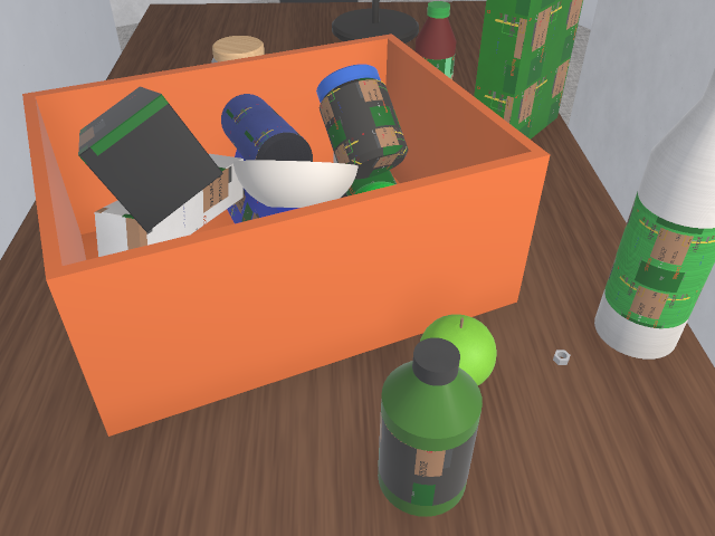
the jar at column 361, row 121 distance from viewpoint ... 62.4 cm
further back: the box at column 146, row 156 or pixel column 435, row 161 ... pixel column 435, row 161
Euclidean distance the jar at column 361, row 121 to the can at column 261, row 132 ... 10.2 cm
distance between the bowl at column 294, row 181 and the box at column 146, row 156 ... 13.1 cm
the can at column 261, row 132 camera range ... 57.7 cm
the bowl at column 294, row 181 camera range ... 55.3 cm
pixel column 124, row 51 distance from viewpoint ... 114.8 cm
